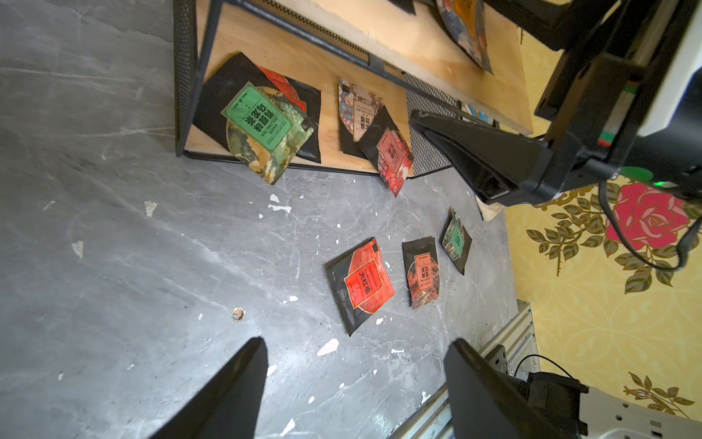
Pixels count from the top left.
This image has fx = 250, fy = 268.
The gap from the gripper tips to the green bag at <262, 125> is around 189 mm.
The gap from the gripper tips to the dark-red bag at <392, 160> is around 270 mm.
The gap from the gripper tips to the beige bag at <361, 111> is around 272 mm.
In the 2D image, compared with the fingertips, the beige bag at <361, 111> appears higher.
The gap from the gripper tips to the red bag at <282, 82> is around 237 mm.
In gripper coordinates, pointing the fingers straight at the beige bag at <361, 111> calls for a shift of 12 mm to the right and 57 mm up.
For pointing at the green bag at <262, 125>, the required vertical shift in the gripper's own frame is up.
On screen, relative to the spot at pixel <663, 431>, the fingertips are higher.
